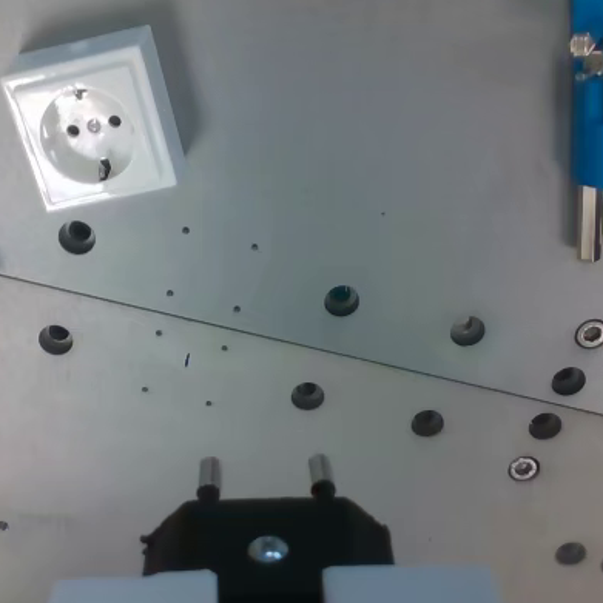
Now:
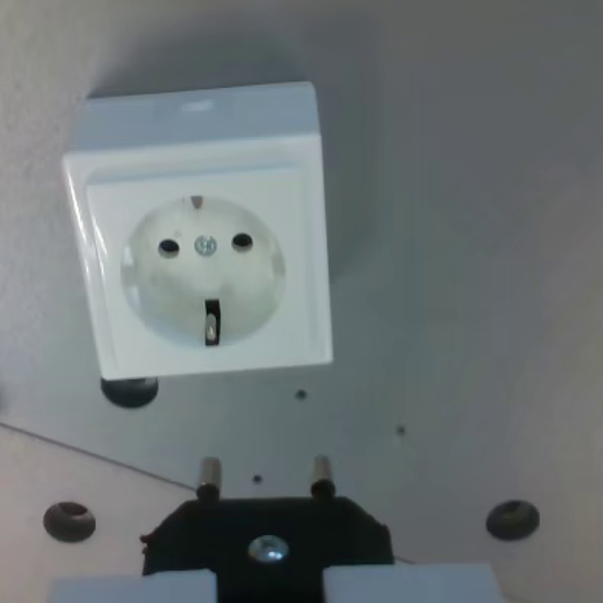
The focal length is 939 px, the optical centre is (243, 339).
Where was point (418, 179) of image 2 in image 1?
[225, 76]
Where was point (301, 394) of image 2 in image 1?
[185, 229]
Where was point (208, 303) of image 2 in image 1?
[102, 161]
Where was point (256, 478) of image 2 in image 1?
[170, 292]
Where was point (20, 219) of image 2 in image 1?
out of view
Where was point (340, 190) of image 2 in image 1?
[179, 90]
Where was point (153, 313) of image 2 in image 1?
[67, 168]
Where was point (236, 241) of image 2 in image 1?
[111, 121]
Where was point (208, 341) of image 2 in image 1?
[101, 179]
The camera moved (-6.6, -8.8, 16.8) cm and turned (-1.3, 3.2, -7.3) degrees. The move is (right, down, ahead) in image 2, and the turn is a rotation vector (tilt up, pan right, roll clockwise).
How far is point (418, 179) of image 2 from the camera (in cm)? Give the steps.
Match in image 1: (225, 76)
Lens distortion: small
With the camera's turn undone = (225, 76) rotated by (1.3, -3.2, 7.3) degrees = (208, 49)
Shift in x = 208 - 418 = -210 px
Pixels from centre = 208 - 243 = -35 px
Depth = (focal length * move right - pixels from centre * move ahead) / shift = (939 * (-6.6) - (-35) * 16.8) / (-210) = (-6197.4 - (-588)) / (-210) = -5609.4 / (-210) = 26.7 cm
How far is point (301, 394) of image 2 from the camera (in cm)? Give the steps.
Match in image 1: (185, 229)
Lens distortion: small
With the camera's turn undone = (185, 229) rotated by (1.3, -3.2, 7.3) degrees = (148, 197)
Shift in y = 197 - 394 = -197 px
Pixels from centre = 197 - 339 = -142 px
Depth = (focal length * move down - pixels from centre * move ahead) / shift = (939 * (-8.8) - (-142) * 16.8) / (-197) = (-8263.2 - (-2385.6)) / (-197) = -5877.6 / (-197) = 29.8 cm
